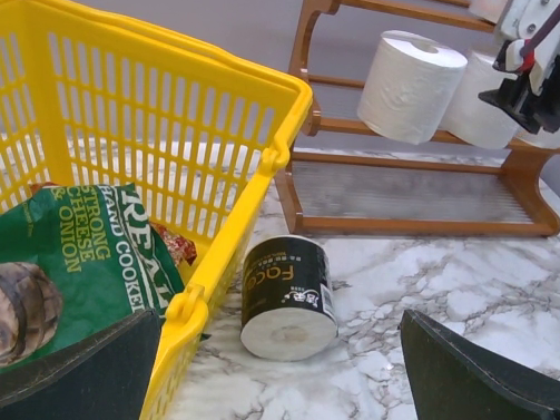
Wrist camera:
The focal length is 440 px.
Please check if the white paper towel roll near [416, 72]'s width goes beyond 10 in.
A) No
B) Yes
A
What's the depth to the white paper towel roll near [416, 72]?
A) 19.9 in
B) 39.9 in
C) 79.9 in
A
